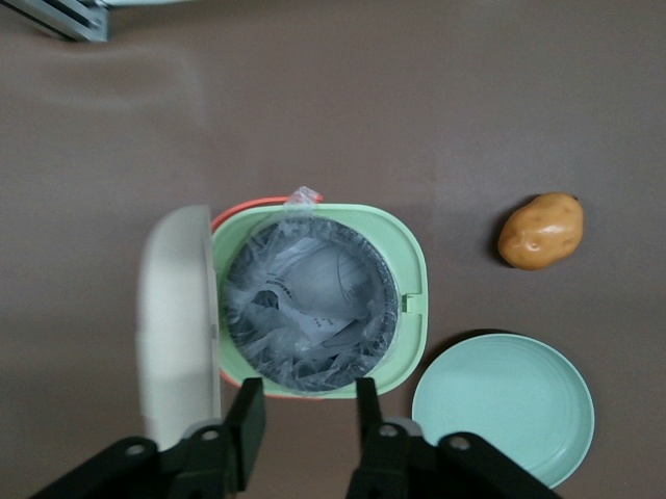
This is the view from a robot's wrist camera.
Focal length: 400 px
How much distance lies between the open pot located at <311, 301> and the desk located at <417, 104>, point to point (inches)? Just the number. 11.1
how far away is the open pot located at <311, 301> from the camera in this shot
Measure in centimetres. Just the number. 31.0
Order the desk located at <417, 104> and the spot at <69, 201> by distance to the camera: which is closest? desk located at <417, 104>
